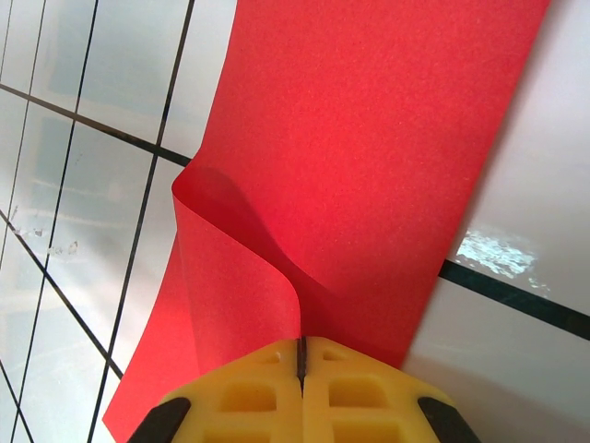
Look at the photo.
1. What's the z-distance of the paper @ (387, 138) from the camera? [mm] Just the number.
86
2. how far away is the surface at (123, 414) from the camera in this shot
[mm] Just the number.
156
3. I'm wondering how far the paper @ (387, 138) is from the surface at (123, 414). [mm] Just the number.
156
